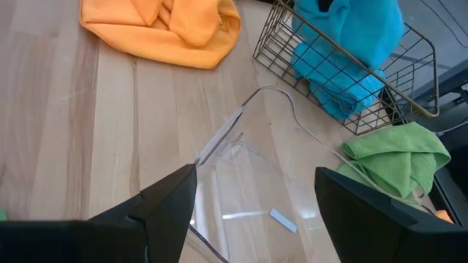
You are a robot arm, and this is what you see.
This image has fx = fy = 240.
From fingertips to the orange cloth located at (180, 32), what's the distance? I need it in millimetres.
305 millimetres.
Tell me how far into the scene the green towel located at (398, 154) sits, measured from the camera. I need it in millimetres.
359 millimetres.
Left/right offset of the green towel located at (398, 154) with respect to the end effector? I need it in millimetres.
Right 240 millimetres.
